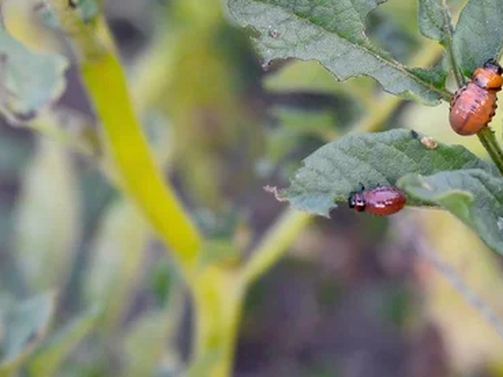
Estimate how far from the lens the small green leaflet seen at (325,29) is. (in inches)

7.4 in.

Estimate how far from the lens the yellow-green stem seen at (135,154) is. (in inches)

9.4 in.

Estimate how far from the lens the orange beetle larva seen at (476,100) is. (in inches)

7.4 in.

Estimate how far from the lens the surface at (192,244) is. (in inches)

10.1 in.

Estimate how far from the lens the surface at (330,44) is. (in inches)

7.4 in.

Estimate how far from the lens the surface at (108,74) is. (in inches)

8.9 in.

